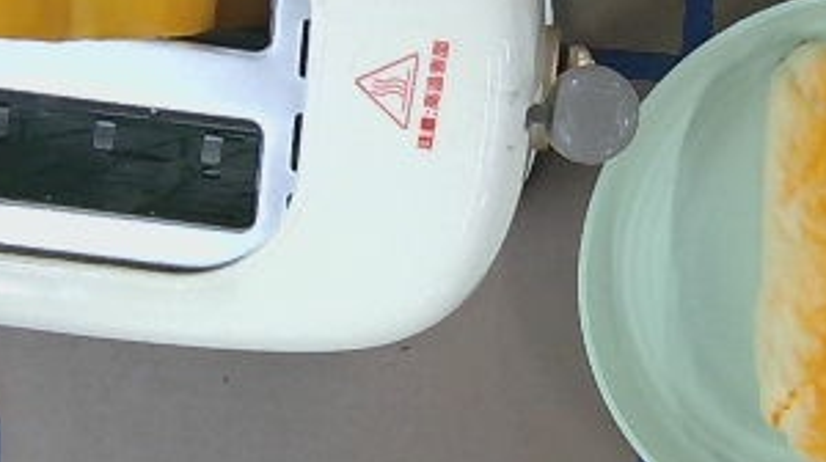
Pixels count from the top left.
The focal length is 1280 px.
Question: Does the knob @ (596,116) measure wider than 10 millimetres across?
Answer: Yes.

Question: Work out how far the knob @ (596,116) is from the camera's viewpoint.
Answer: 313 millimetres.

